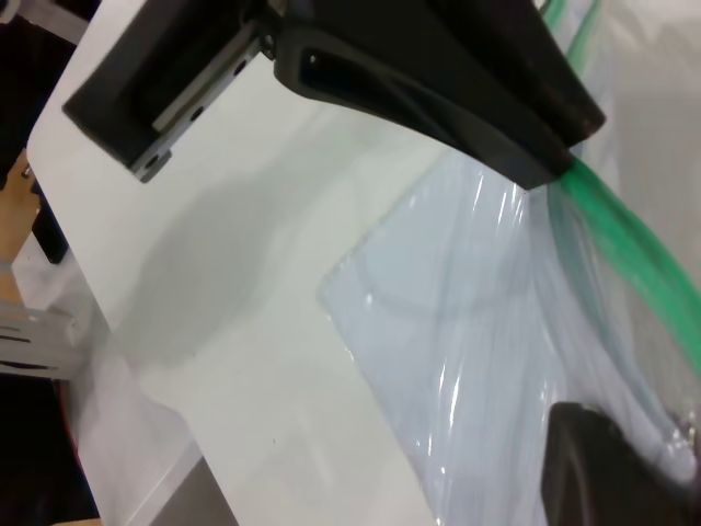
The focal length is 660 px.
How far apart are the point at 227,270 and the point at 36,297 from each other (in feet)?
3.39

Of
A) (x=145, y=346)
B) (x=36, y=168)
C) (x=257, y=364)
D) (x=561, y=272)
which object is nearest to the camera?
(x=561, y=272)

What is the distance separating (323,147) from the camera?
1.516 feet

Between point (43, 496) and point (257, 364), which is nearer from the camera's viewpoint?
point (257, 364)

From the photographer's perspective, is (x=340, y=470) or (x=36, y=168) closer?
(x=340, y=470)

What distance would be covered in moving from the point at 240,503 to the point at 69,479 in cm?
82.8

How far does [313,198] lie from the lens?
1.502ft

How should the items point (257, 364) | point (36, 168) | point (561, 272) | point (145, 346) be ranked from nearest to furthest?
point (561, 272) < point (257, 364) < point (145, 346) < point (36, 168)

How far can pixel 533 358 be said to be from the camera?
1.086ft

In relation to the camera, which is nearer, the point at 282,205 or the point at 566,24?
the point at 566,24

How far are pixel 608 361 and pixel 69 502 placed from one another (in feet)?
3.55

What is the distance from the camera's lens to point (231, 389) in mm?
469

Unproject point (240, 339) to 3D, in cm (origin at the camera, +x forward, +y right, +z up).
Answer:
(47.5, -7.4, -5.0)

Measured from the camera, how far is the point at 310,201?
1.508 ft

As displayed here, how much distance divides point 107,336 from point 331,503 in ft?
2.84

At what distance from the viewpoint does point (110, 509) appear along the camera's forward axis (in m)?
1.04

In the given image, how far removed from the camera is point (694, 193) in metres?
0.30

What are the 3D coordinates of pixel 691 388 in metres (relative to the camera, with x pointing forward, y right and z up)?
(0.275, 0.142, -0.049)

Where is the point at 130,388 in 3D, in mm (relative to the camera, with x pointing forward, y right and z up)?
(1084, -346, -194)

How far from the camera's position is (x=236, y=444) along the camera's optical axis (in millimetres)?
454

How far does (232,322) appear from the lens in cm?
48.4

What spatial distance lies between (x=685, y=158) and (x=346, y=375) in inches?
8.54

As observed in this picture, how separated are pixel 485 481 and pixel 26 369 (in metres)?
1.03
